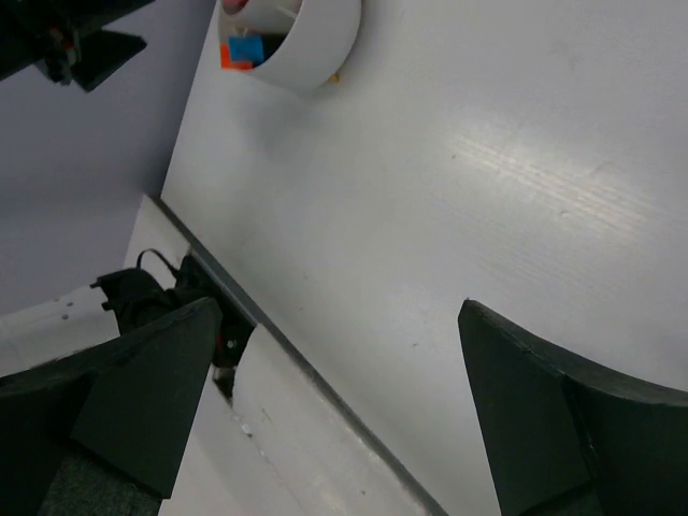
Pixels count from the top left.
Input: Range to the point at x=650, y=175 (meters)?
Output: ~0.286 m
Input: The point at x=464, y=316 or the point at x=276, y=299, farther from camera?
Output: The point at x=276, y=299
Input: Is the point at x=584, y=258 nearer the camera than the point at x=483, y=403 is?
Output: No
